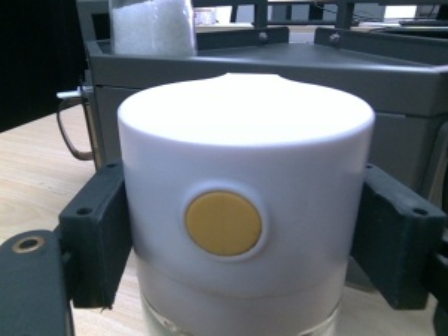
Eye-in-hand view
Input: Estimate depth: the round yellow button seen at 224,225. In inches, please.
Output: 2.5 inches
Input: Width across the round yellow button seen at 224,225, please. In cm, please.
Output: 1.5 centimetres
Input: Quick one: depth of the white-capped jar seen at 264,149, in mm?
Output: 57 millimetres
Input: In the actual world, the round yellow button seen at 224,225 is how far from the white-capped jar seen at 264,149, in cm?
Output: 1.7 centimetres
